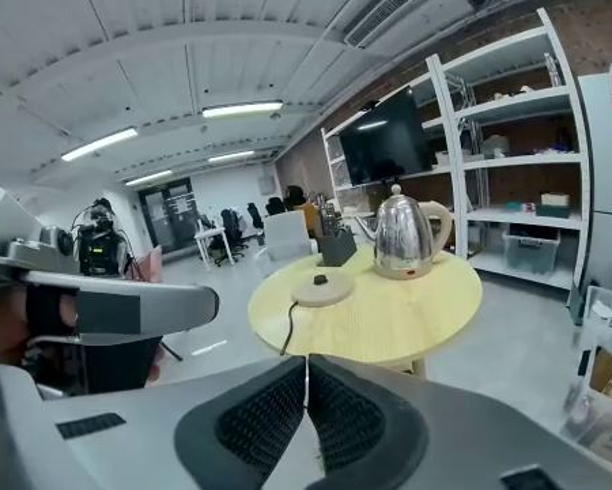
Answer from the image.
Q1. Is the point at (204, 95) less than 20 ft away from where the picture was taken?
(1) No
(2) Yes
A1. (2) Yes

Q2. between the point at (280, 166) and the point at (312, 74) which is further from camera
(1) the point at (280, 166)
(2) the point at (312, 74)
A2. (1) the point at (280, 166)

Q3. Hey, which is nearer the camera, the point at (184, 113) or the point at (272, 267)?
(1) the point at (272, 267)
(2) the point at (184, 113)
A3. (1) the point at (272, 267)

